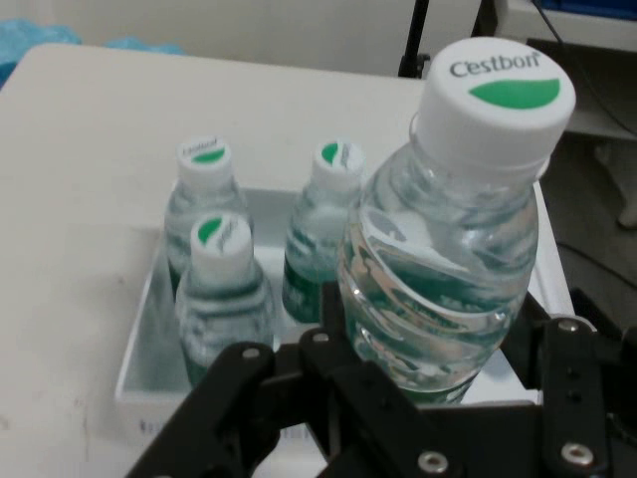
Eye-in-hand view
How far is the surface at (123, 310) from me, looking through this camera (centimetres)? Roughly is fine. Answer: Roughly 50 centimetres from the viewpoint.
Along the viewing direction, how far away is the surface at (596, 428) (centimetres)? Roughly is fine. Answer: It's roughly 10 centimetres from the lens.
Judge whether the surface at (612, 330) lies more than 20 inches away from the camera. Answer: Yes.
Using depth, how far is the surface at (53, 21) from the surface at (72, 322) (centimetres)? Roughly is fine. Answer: Roughly 85 centimetres.
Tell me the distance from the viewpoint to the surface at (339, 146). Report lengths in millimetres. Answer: I'd estimate 364 millimetres.
